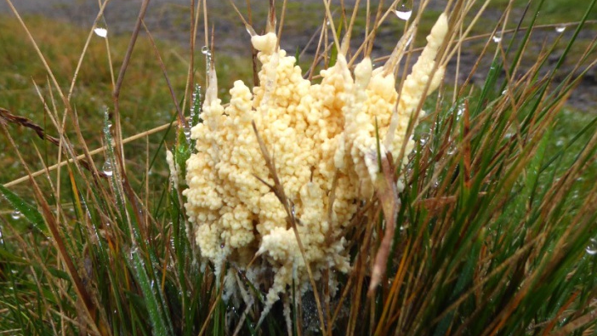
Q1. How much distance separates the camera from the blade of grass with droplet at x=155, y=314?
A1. From where the picture was taken, the blade of grass with droplet at x=155, y=314 is about 145 mm away.

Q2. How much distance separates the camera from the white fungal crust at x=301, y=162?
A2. From where the picture was taken, the white fungal crust at x=301, y=162 is about 142 mm away.

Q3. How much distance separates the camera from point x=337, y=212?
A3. From where the picture was taken, point x=337, y=212 is about 141 mm away.

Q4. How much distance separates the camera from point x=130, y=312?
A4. From where the picture was taken, point x=130, y=312 is about 150 mm away.

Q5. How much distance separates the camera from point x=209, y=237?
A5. From where the picture was taken, point x=209, y=237 is about 144 mm away.

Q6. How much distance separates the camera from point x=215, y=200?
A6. From where the picture was taken, point x=215, y=200 is about 142 mm away.

